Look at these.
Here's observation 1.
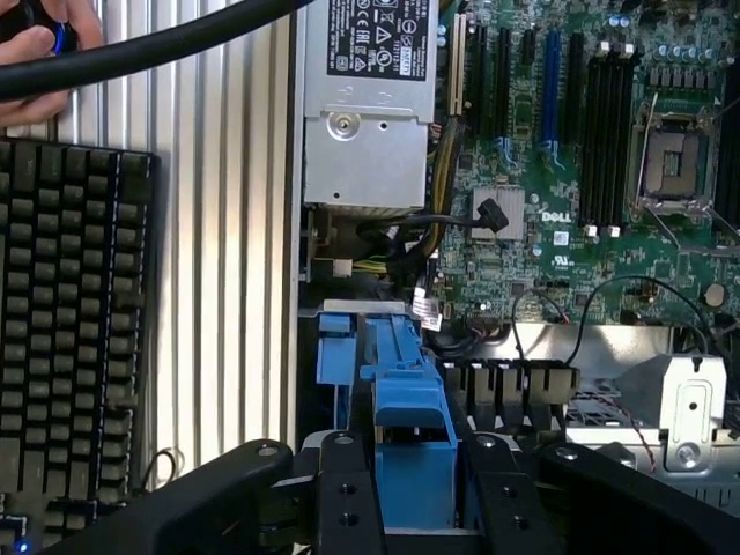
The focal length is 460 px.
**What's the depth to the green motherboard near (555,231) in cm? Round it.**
Somewhere near 40 cm.

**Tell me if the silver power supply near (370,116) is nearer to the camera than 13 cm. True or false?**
False

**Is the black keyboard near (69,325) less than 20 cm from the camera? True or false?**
False

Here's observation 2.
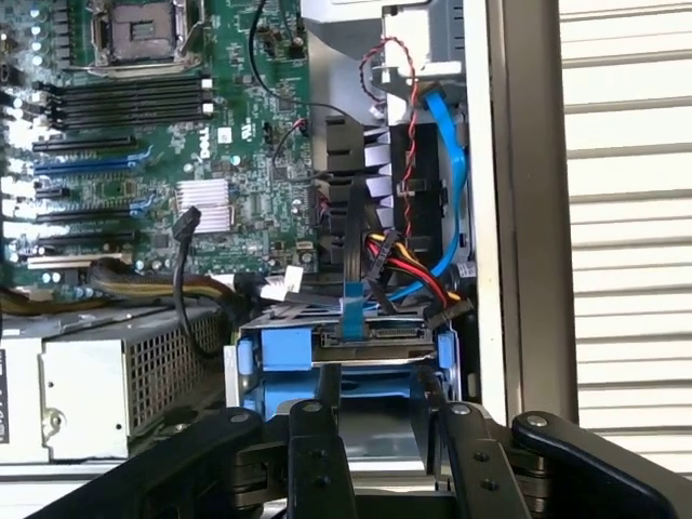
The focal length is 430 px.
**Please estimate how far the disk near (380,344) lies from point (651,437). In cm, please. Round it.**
Around 31 cm, point to point.

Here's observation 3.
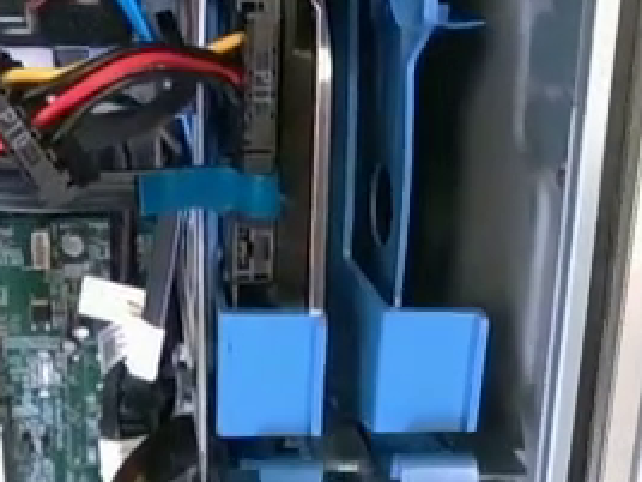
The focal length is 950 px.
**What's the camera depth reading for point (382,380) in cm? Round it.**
Estimated at 20 cm.

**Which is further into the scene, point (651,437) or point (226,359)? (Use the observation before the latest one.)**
Point (651,437) is further.

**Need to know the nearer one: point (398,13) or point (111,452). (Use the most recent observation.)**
Point (398,13) is in front.

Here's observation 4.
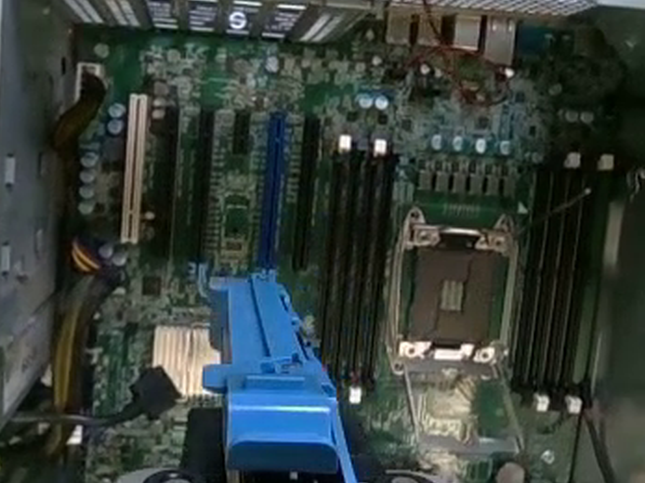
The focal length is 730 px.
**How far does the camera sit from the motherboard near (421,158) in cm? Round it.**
Approximately 45 cm.

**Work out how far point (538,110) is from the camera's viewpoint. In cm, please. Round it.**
Looks like 46 cm.

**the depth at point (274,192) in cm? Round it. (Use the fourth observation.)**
About 43 cm.

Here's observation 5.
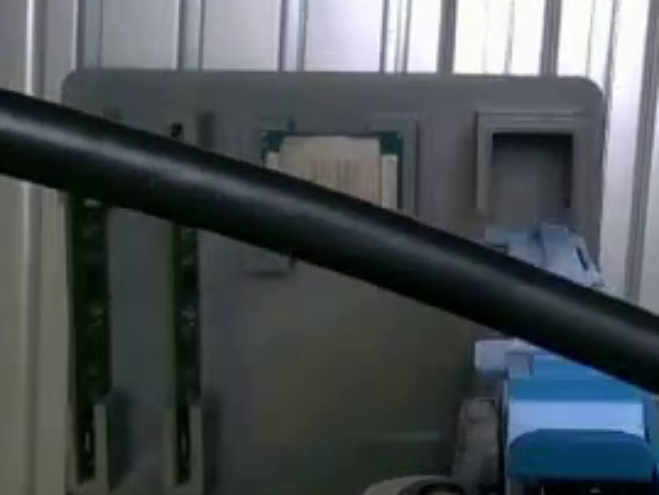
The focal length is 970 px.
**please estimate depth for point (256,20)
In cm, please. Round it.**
I'd estimate 38 cm.

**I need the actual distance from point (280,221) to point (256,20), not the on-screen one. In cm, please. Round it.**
Straight line: 31 cm.

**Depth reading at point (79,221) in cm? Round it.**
Close to 38 cm.

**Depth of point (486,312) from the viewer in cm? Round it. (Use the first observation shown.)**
Close to 40 cm.

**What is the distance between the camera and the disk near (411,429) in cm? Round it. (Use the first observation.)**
12 cm, roughly.

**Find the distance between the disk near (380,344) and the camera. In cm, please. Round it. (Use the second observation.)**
I'd estimate 23 cm.

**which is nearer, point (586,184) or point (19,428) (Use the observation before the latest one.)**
The closer one is point (19,428).

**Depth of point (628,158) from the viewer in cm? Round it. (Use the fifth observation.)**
It's about 36 cm away.

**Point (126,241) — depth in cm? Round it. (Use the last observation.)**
Roughly 39 cm from the viewpoint.

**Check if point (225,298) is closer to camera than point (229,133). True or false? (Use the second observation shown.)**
True

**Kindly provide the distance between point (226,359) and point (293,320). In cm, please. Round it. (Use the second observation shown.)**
Straight line: 4 cm.

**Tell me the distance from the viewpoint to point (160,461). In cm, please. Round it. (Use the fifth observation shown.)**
It's about 39 cm away.

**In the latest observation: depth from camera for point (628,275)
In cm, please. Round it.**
I'd say 37 cm.

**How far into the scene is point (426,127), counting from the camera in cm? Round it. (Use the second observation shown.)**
Around 27 cm.

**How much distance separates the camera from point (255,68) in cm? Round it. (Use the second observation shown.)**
Looks like 35 cm.

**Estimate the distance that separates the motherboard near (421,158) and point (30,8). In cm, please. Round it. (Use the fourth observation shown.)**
Around 24 cm.

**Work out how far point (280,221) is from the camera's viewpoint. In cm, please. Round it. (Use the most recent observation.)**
It's about 8 cm away.

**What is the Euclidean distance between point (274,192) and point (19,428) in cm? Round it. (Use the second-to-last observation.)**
approx 20 cm

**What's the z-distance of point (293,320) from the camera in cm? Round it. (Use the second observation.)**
Point (293,320) sits about 24 cm away.

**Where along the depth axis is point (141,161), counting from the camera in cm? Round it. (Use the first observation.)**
Depth: 36 cm.

